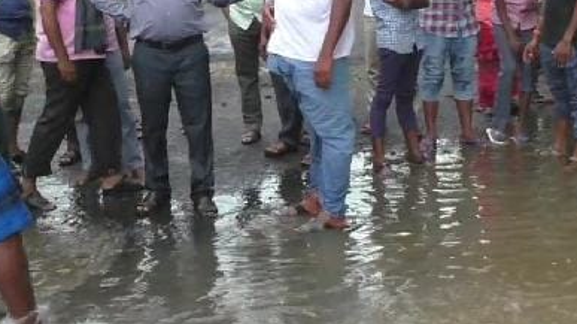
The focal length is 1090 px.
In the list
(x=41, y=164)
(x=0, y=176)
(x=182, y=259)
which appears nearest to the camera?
(x=0, y=176)

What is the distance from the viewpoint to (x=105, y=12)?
607cm

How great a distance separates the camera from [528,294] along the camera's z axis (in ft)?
14.8

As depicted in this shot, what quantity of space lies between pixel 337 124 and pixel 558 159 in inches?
86.5

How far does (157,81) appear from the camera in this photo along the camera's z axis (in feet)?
20.0

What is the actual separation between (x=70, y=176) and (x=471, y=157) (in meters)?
2.73

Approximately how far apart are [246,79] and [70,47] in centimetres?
222

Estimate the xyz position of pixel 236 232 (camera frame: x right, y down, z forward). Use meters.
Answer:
(-0.28, 0.37, 5.85)

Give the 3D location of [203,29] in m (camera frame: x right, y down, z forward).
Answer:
(-0.48, -0.74, 6.07)

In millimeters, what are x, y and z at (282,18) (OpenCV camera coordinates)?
(-31, -744, 5647)

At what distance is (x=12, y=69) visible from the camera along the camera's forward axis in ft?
23.1

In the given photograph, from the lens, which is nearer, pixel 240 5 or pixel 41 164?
pixel 41 164

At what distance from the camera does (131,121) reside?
7014 millimetres

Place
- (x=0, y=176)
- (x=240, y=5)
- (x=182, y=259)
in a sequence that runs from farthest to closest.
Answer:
(x=240, y=5) → (x=182, y=259) → (x=0, y=176)

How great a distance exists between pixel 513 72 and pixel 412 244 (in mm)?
3152

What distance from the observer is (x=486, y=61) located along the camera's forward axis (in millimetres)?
9160

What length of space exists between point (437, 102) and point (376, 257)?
2628 millimetres

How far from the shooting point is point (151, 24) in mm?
5964

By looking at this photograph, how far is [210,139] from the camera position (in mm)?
6338

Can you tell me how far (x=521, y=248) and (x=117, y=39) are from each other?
2.83 m

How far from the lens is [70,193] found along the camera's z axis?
6.88 m

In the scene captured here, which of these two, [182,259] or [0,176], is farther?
[182,259]
